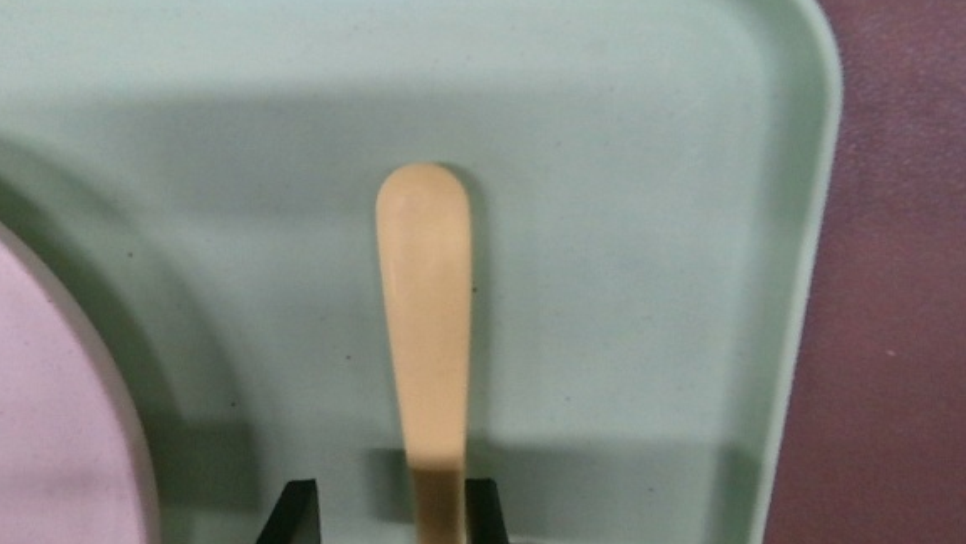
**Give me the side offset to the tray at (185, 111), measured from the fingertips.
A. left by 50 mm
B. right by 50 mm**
A

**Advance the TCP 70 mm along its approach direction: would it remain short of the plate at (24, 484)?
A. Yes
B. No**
B

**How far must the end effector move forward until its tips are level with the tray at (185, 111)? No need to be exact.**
8 mm.

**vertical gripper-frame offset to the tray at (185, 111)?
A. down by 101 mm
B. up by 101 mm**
B

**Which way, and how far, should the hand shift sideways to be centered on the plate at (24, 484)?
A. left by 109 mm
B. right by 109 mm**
A

